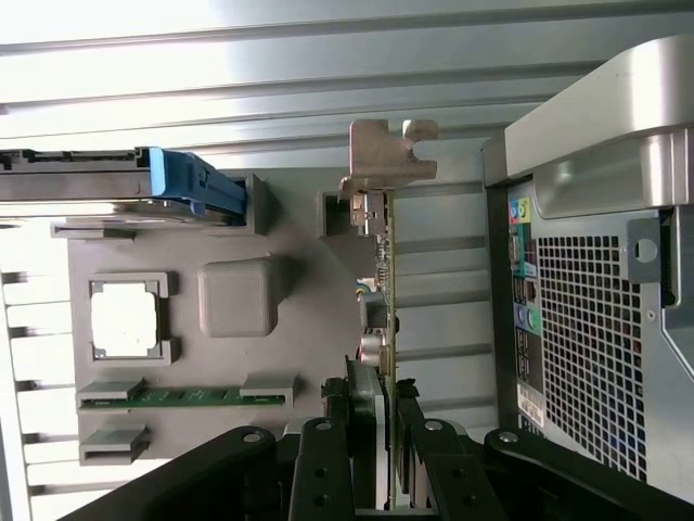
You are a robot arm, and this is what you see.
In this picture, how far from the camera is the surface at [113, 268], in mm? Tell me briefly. Looks like 301 millimetres.
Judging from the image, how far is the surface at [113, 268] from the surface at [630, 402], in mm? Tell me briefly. Straight line: 318 millimetres.
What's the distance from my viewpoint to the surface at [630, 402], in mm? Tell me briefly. Its depth is about 185 millimetres.
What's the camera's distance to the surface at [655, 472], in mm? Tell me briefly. Roughly 170 millimetres from the viewpoint.
